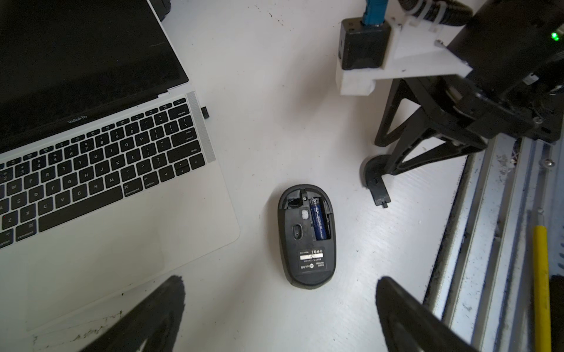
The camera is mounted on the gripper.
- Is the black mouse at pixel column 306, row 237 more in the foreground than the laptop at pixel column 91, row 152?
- yes
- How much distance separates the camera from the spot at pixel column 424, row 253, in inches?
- 8.4 in or so.
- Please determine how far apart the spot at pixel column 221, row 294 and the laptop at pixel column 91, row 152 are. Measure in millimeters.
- It comes to 233 mm.
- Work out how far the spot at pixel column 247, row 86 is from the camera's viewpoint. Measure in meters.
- Estimated at 0.279 m.
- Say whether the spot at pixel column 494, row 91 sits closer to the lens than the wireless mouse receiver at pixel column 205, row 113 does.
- yes
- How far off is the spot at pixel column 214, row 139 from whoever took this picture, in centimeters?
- Approximately 25.6 cm.
